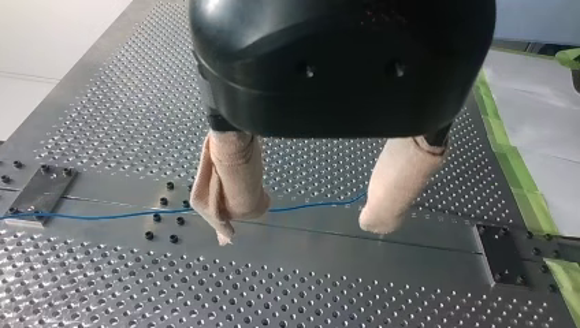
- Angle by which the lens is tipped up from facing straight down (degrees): 48°
